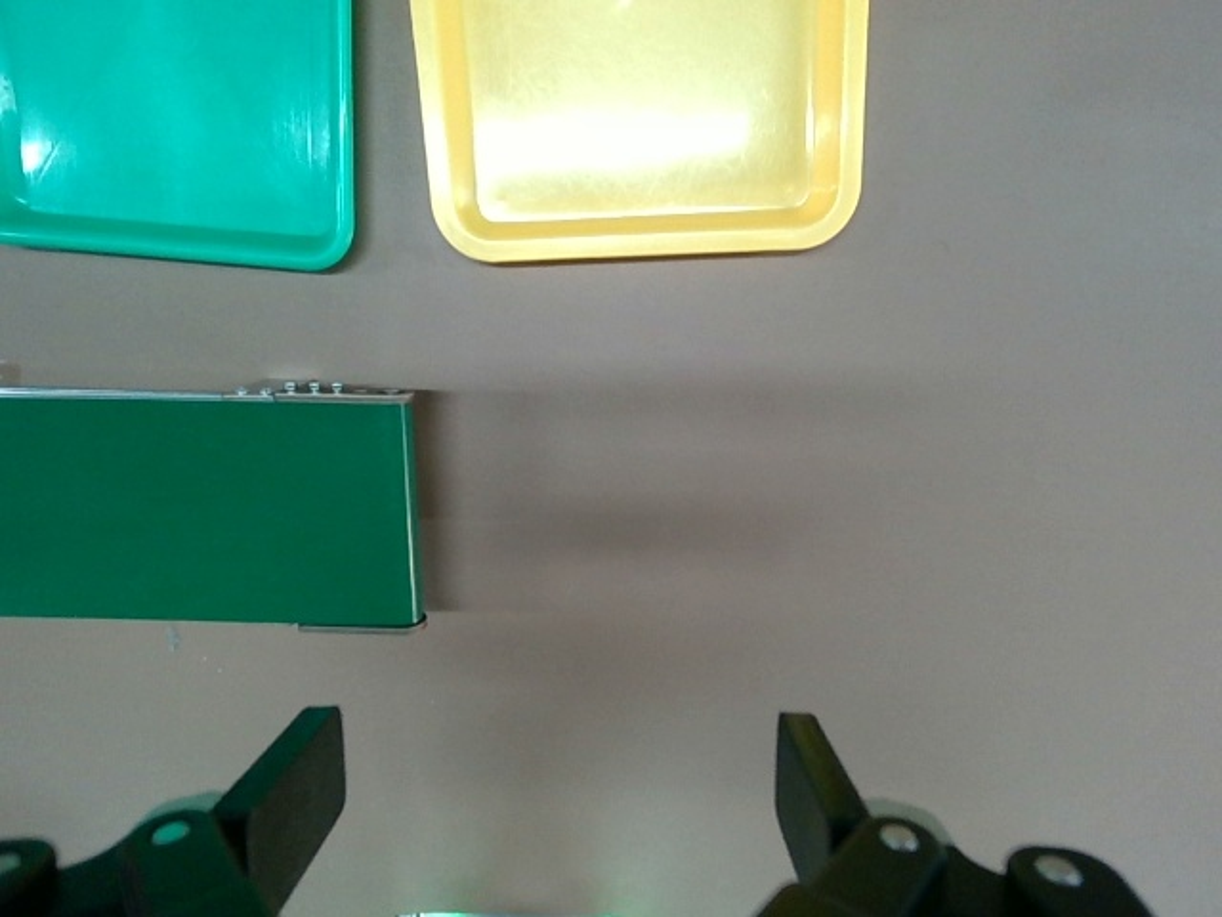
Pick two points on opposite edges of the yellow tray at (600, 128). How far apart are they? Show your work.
Actual size ≈ 26.4 cm
Edges: (424, 130), (862, 130)
Size in pixels = 862 − 424 = 438 px
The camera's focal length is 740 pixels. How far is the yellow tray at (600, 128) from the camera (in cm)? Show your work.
Distance = focal length × actual size / size in pixels = 740 × 26.4 / 438 = 44.6 cm
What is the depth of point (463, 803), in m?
0.606
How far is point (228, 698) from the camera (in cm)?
58.3
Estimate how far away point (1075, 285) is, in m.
0.488
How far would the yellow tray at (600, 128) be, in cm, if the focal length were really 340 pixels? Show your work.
Distance = focal length × actual size / size in pixels = 340 × 26.4 / 438 = 20.5 cm
